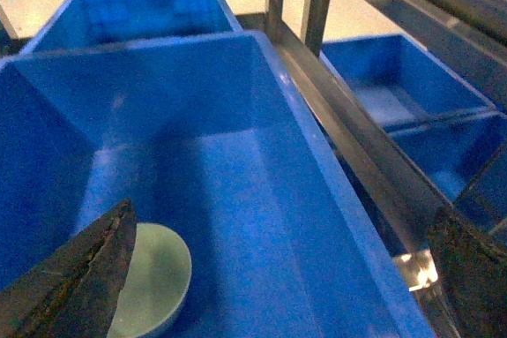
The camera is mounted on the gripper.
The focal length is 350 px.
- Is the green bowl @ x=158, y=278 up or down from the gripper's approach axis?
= down
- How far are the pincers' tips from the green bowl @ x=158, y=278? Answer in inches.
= 13.3
